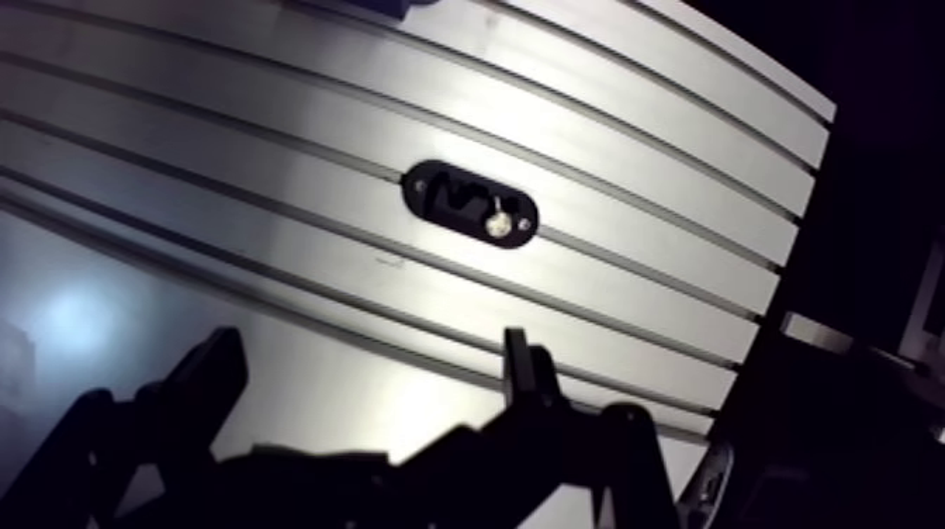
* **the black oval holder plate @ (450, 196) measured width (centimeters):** 4
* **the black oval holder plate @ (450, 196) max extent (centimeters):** 11
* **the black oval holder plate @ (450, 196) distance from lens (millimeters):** 385
